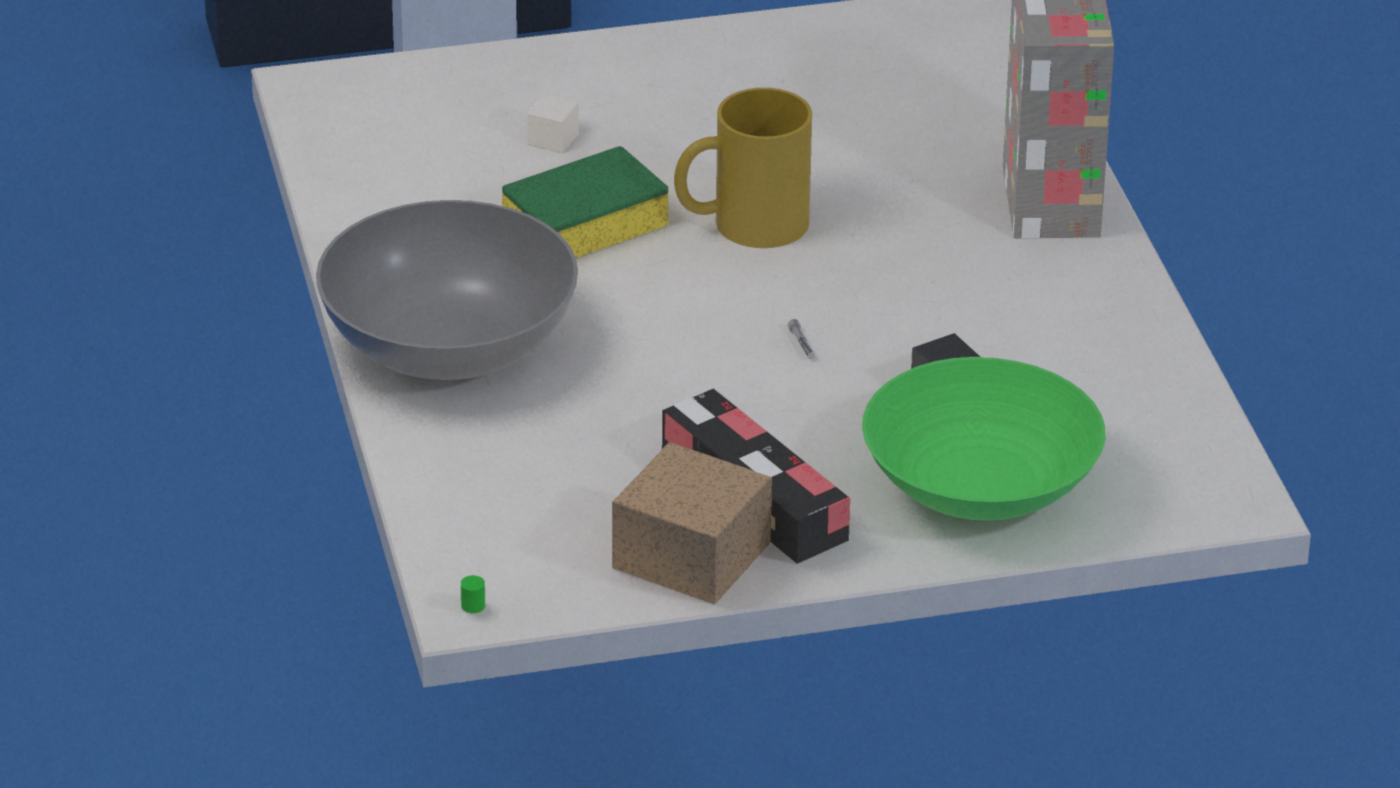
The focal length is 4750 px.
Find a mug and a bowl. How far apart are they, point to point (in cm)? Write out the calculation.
Mug: at (757, 168), depth ≈ 357.0 cm
Bowl: at (983, 436), depth ≈ 341.0 cm
Offset in the image plane ≈ 25.6 cm
Depth offset = 357.0 − 341.0 = 16.0 cm
Total distance = √(offset in the image plane² + depth offset²) = √(25.6² + 16.0²) = 30.2 cm
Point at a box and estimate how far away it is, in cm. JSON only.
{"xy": [1057, 117], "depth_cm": 356.1}
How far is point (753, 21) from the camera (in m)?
3.88
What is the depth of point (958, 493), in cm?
335.8
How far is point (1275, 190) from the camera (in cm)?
493.5
